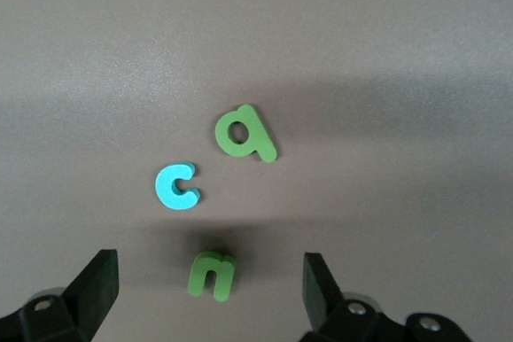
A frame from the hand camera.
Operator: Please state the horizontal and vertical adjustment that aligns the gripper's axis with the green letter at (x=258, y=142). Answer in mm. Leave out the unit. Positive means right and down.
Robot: (24, -61)
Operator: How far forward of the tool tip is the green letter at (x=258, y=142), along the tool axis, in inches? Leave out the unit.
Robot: 0.7
